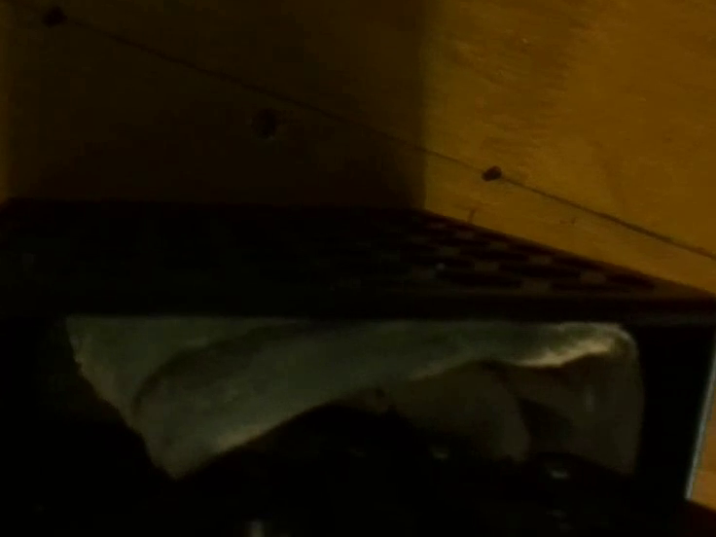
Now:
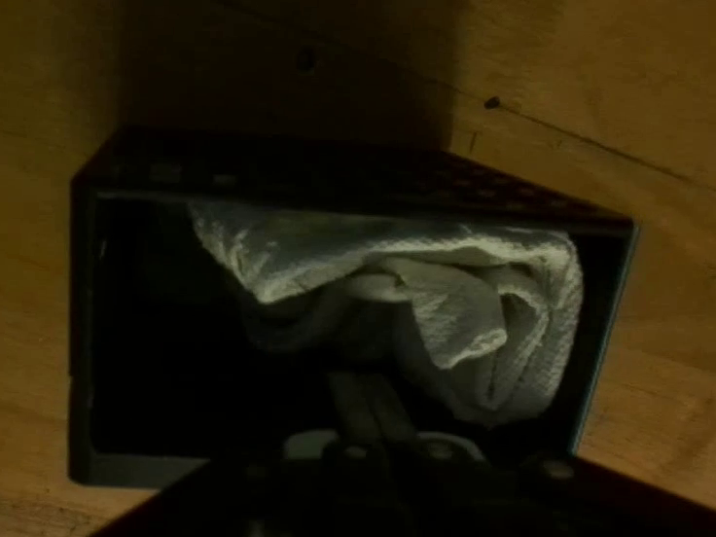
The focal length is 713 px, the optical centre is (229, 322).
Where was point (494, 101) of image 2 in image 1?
[494, 172]
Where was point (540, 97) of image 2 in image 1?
[549, 167]
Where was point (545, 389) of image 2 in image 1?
moved
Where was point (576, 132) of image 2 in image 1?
[593, 207]
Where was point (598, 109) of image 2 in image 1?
[618, 180]
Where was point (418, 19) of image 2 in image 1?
[400, 76]
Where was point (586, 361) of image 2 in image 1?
moved
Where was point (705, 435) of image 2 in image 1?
out of view
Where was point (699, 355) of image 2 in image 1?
out of view
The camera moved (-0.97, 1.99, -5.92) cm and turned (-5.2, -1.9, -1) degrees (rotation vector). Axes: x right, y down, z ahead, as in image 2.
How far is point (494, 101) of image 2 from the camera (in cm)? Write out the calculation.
In image 1: (494, 172)
Lens distortion: small
Without the rotation = (494, 172) rotated by (5.2, 1.9, 1) degrees = (531, 106)
Shift in x = 531 - 494 = 37 px
Pixels from centre = 531 - 229 = 302 px
Depth = (focal length * move right - pixels from centre * move ahead) / shift = (713 * (-0.97) - 302 * (-5.92)) / 37 = (-691.61 - (-1787.84)) / 37 = 1096.23 / 37 = 29.6 cm
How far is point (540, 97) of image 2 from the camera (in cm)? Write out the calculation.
In image 1: (549, 167)
Lens distortion: small
Without the rotation = (549, 167) rotated by (5.2, 1.9, 1) degrees = (589, 101)
Shift in x = 589 - 540 = 49 px
Pixels from centre = 589 - 229 = 360 px
Depth = (focal length * move right - pixels from centre * move ahead) / shift = (713 * (-0.97) - 360 * (-5.92)) / 49 = (-691.61 - (-2131.2)) / 49 = 1439.59 / 49 = 29.4 cm
